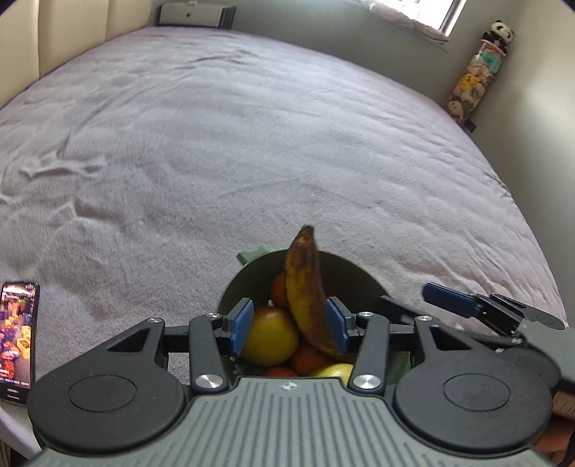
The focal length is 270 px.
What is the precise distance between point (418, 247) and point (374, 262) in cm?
11.3

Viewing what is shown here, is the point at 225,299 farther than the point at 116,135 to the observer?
No

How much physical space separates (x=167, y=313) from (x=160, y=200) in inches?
6.68

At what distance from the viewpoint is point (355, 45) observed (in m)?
1.680

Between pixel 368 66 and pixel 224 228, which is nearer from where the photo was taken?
pixel 224 228

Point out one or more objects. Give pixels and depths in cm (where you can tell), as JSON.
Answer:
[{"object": "phone", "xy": [18, 337]}, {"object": "yellow-orange apple", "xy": [270, 337], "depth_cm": 23.8}, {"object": "banana", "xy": [306, 287], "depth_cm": 23.6}]

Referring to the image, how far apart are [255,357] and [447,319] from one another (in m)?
0.308

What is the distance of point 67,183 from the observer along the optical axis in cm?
31.5

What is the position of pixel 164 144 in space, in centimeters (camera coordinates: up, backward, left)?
(17.3, -42.4, 22.5)

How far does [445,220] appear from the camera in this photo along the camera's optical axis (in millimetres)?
520

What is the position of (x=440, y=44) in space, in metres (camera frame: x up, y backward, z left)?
(1.688, -1.552, -1.294)

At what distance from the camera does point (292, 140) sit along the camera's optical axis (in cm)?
53.6

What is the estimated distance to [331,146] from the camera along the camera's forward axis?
0.563 metres

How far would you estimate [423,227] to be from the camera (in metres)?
0.479

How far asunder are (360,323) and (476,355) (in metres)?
0.053

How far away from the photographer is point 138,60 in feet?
2.192

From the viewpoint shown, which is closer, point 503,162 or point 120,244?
point 120,244

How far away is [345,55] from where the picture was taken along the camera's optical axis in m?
1.748
